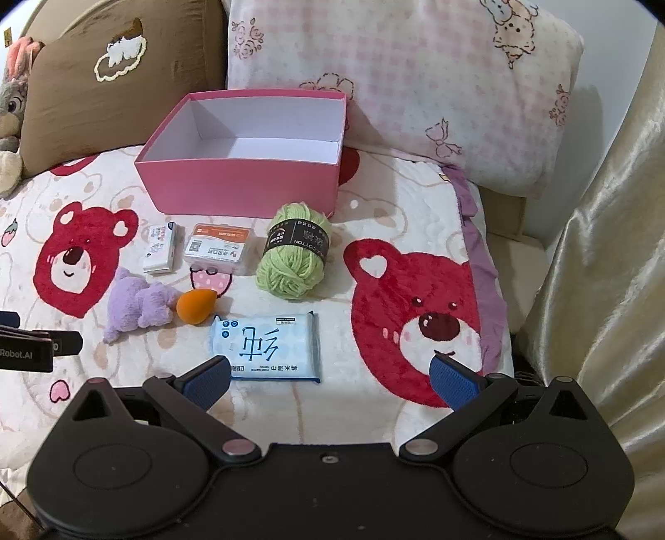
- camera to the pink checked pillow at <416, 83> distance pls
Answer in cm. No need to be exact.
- It's roughly 41 cm from the lens.
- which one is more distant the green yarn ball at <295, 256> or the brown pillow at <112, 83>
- That's the brown pillow.
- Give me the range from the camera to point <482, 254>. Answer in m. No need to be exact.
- Looks like 0.42 m.
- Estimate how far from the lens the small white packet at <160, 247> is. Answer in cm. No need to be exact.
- The depth is 39 cm.
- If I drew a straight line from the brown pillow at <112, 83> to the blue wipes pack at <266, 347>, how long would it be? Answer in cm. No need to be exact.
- Somewhere around 59 cm.
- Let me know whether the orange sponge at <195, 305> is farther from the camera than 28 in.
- No
